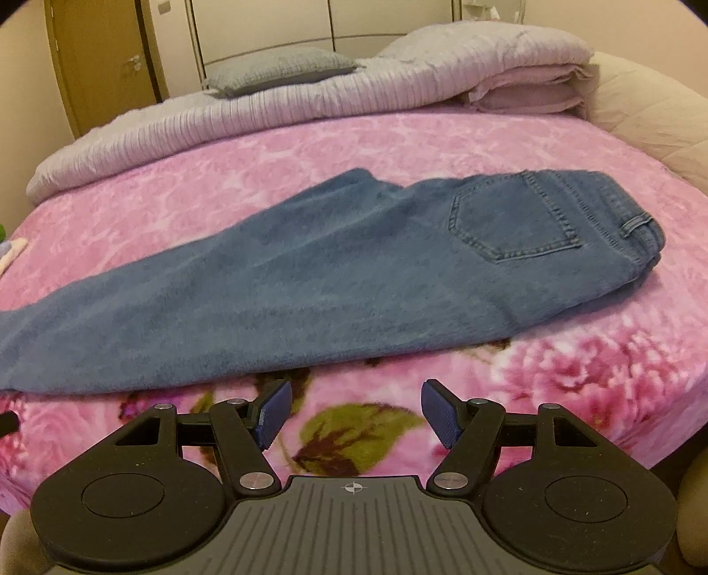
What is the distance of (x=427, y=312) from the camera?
24.6cm

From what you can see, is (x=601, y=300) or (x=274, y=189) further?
(x=274, y=189)

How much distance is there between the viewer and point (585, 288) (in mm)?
226

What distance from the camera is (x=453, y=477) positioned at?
57 mm

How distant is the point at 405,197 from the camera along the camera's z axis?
0.332m

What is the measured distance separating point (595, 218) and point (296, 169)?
45.9 centimetres

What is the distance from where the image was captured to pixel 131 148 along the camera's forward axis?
0.714 meters

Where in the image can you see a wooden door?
(102, 58)

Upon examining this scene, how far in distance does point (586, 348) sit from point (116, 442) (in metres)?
0.285

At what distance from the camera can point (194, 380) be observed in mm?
220

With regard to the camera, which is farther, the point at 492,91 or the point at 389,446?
the point at 492,91

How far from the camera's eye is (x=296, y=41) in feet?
5.304

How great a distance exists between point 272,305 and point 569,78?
114.7 cm

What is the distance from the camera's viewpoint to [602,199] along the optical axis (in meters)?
0.274

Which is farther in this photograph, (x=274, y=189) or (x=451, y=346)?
(x=274, y=189)

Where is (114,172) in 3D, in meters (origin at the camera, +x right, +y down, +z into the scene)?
(-0.694, -0.389, 0.727)

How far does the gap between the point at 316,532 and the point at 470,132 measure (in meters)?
0.749

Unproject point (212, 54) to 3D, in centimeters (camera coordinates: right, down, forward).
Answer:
(-91.2, -165.0, 155.7)
